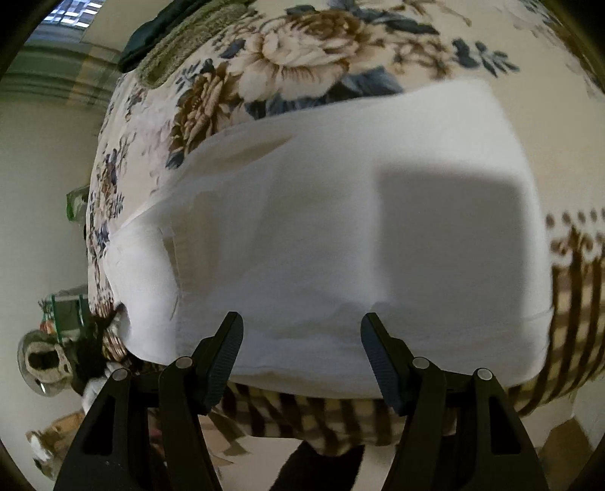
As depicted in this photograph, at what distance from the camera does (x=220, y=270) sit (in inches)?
8.22

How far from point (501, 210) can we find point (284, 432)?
0.949ft

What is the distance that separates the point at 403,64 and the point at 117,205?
0.580 m

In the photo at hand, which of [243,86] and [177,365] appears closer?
[177,365]

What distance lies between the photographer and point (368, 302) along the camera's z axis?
154 millimetres

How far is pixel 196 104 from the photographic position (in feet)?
0.911

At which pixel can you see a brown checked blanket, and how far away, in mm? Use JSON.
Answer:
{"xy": [340, 415], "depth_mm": 174}

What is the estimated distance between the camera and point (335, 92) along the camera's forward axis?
0.183 metres

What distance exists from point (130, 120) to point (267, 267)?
1.991 ft

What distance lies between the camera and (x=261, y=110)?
221 millimetres

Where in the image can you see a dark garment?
(146, 41)

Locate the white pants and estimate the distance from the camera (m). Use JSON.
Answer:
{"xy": [321, 226], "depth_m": 0.170}

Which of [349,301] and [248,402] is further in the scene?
[248,402]

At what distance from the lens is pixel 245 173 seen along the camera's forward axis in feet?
0.638

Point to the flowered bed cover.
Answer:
(295, 49)

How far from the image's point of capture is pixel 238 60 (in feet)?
0.810

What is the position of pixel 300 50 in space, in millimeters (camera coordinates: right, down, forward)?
(-2, -241, 202)

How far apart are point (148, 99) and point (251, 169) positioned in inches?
18.84

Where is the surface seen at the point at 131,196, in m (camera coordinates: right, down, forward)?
(-0.334, -0.109, 0.363)

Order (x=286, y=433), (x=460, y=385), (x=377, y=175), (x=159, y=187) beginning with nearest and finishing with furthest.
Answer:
1. (x=460, y=385)
2. (x=377, y=175)
3. (x=286, y=433)
4. (x=159, y=187)

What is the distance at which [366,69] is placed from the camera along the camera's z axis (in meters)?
0.169
